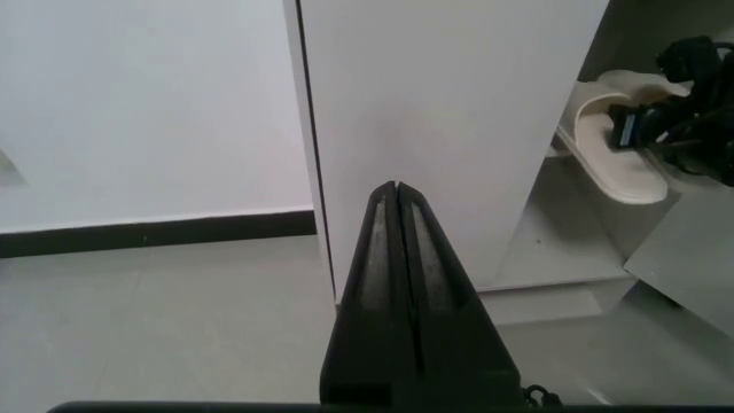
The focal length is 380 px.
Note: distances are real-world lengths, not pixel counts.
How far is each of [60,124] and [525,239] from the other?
750 millimetres

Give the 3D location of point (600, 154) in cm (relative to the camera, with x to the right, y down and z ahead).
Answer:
(25.9, -6.2, 40.1)

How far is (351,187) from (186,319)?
0.461 metres

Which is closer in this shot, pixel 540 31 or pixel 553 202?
pixel 540 31

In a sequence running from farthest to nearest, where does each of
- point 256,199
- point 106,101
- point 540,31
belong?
1. point 256,199
2. point 106,101
3. point 540,31

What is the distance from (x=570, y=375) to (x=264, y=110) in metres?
0.648

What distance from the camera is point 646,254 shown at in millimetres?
520

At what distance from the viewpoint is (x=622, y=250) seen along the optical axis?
0.565m

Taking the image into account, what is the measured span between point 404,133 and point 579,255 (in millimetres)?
409

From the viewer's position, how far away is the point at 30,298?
26.82 inches

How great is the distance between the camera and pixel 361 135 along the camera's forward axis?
0.333m

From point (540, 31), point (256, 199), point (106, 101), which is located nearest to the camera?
point (540, 31)

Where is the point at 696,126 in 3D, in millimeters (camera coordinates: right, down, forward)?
(308, -78, 337)

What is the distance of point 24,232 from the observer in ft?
2.286

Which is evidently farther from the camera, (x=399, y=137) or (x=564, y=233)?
(x=564, y=233)

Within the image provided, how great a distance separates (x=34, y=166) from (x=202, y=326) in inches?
15.03

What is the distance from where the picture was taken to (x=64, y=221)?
2.279ft

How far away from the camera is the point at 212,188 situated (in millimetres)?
674

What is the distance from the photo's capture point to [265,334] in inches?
24.99

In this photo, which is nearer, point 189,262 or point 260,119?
point 260,119

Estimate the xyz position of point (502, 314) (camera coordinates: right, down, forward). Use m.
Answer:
(0.246, 0.181, 0.649)

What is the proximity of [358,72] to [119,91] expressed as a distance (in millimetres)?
440

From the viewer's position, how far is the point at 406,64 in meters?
0.293
